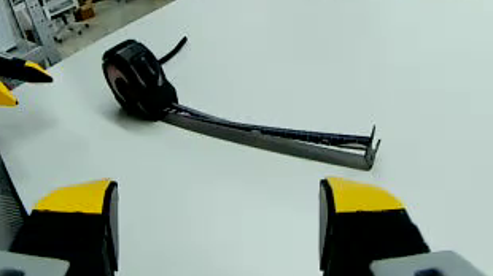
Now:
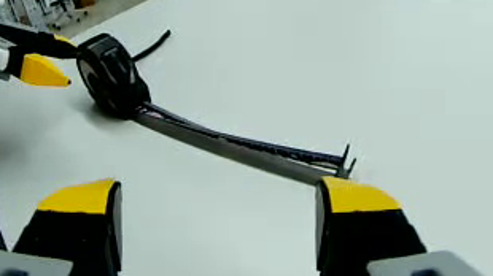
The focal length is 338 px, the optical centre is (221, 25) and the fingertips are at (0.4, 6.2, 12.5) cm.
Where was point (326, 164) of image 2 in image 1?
[355, 145]
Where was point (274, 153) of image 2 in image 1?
[306, 139]
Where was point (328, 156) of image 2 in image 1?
[357, 137]
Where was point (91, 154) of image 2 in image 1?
[120, 155]
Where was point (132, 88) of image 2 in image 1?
[160, 90]
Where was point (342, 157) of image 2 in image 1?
[370, 137]
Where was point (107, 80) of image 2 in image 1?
[136, 83]
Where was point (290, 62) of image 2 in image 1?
[307, 60]
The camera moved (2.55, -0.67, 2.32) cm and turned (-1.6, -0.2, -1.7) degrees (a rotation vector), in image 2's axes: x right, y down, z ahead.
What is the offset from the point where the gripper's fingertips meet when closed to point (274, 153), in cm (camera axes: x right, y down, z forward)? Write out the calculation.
In image 1: (306, 139)
Lens distortion: too large to triangulate
Depth by eye ≈ 22.3 cm
Right of the camera ≈ 3.7 cm
Down from the camera ≈ 9.0 cm
From the fingertips = (right, down, depth) - fingertips = (3.7, 9.0, 22.3) - (0.4, 6.2, 12.5) = (3.3, 2.8, 9.8) cm
Between the fingers? no
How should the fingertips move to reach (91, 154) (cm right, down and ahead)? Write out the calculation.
In image 1: (120, 155)
Lens distortion: too large to triangulate
Depth by eye ≈ 29.1 cm
Right of the camera ≈ -12.5 cm
Down from the camera ≈ 12.5 cm
From the fingertips = (right, down, depth) - fingertips = (-12.5, 12.5, 29.1) - (0.4, 6.2, 12.5) = (-12.9, 6.3, 16.6) cm
Between the fingers? no
